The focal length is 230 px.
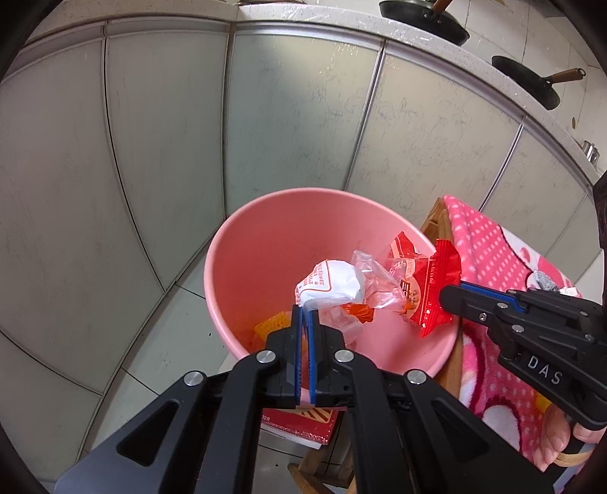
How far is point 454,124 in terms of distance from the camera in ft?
1.315

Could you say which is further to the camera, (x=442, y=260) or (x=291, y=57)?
(x=291, y=57)

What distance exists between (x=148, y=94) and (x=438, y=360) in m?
0.542

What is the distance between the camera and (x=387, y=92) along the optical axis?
0.410m

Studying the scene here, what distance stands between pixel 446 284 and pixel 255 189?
645 millimetres

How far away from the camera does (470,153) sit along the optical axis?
42.8 cm

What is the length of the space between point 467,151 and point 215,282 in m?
0.597

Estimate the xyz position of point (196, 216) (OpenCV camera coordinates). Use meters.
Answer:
(-0.312, -0.099, 0.623)

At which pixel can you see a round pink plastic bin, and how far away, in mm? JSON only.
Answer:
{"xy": [265, 243], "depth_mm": 254}

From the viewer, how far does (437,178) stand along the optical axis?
504 millimetres

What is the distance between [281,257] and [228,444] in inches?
9.98

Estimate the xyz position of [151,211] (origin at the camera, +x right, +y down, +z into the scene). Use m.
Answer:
(-0.334, -0.086, 0.425)

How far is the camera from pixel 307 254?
0.305 m

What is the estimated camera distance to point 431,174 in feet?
1.652

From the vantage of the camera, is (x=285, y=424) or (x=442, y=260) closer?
(x=442, y=260)

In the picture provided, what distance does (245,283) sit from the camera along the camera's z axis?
248 mm

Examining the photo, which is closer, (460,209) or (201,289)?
(460,209)

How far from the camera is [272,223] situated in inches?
9.69
